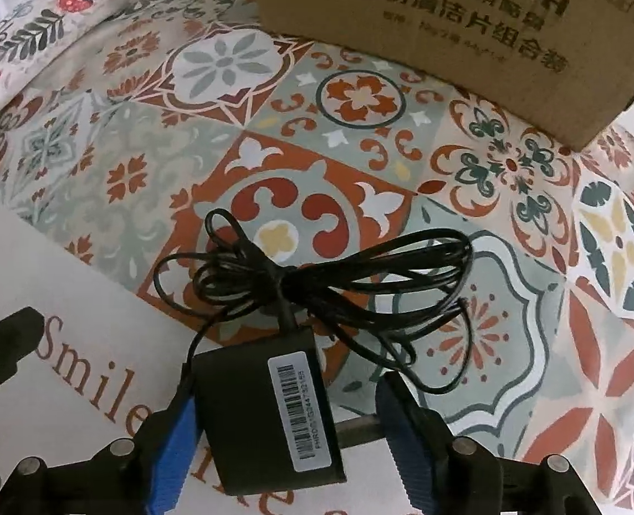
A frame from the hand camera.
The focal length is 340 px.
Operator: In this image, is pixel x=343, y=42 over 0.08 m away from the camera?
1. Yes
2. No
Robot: 1
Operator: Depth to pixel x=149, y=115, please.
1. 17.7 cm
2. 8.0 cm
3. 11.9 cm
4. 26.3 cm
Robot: 1
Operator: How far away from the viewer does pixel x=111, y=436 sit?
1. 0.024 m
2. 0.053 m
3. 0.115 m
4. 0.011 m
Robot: 3
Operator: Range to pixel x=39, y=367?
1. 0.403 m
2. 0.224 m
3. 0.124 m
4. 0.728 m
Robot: 3
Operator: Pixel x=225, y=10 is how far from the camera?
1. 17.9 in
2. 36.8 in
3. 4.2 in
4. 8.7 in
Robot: 4
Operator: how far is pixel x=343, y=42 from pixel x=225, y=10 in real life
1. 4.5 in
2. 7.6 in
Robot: 1
